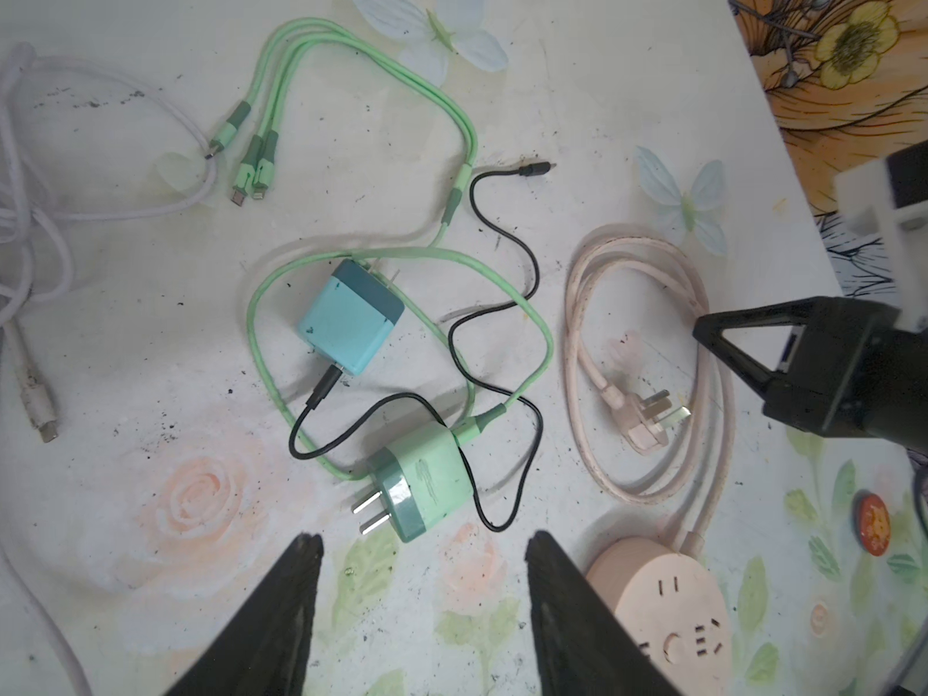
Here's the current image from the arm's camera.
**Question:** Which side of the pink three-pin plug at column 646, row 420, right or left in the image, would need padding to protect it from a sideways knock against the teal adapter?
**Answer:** Left.

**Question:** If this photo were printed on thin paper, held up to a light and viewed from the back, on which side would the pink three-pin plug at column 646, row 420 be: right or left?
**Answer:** Left.

